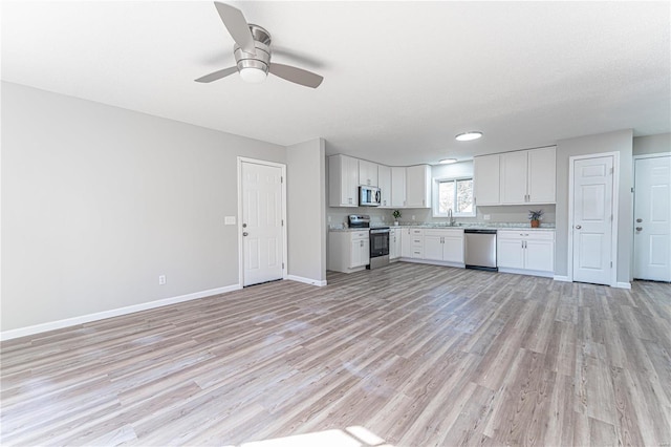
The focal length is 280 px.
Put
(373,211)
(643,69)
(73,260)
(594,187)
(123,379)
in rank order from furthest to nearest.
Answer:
(373,211) → (594,187) → (73,260) → (643,69) → (123,379)

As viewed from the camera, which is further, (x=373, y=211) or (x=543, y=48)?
(x=373, y=211)

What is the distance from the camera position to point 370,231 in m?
6.15

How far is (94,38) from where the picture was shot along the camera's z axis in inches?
81.3

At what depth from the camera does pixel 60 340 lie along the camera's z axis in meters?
2.66

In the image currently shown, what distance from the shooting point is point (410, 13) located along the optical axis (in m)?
1.82

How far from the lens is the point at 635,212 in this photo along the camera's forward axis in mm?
4754

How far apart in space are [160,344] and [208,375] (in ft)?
2.71

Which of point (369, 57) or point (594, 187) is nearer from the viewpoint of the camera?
point (369, 57)

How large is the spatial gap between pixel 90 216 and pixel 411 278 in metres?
4.80

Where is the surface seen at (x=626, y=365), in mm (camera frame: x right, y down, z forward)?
(2227, 1088, 2141)

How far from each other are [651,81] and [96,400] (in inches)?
210

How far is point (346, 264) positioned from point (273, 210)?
1.89 meters

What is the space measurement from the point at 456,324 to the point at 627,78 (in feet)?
9.48

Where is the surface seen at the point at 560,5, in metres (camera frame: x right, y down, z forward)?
(1.41, -1.36, 1.75)

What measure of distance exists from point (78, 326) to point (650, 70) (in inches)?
241

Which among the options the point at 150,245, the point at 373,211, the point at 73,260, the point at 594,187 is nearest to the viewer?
the point at 73,260

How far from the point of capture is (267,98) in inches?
122

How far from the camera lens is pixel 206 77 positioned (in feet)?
7.22

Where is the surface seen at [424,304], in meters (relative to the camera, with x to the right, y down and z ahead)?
(1.16, 1.07, 3.67)

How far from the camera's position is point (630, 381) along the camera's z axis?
6.35ft

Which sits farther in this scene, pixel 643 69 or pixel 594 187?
pixel 594 187

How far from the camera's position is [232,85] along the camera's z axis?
9.25ft
